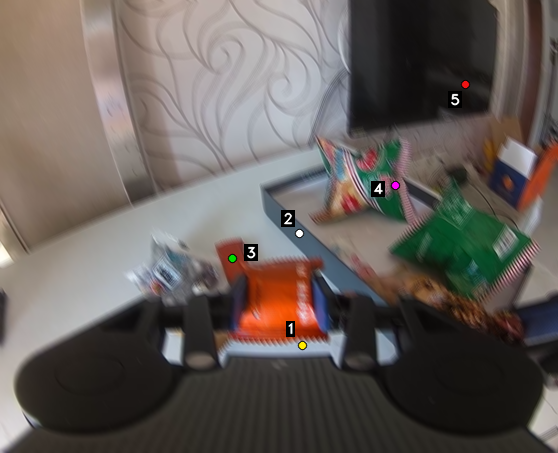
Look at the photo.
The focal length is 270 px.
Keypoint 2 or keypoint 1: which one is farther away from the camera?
Keypoint 2.
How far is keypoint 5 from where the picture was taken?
27.5 inches.
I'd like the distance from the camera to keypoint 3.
11.2 inches.
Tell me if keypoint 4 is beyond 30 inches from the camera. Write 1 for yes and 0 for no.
0
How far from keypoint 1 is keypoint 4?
8.7 inches.
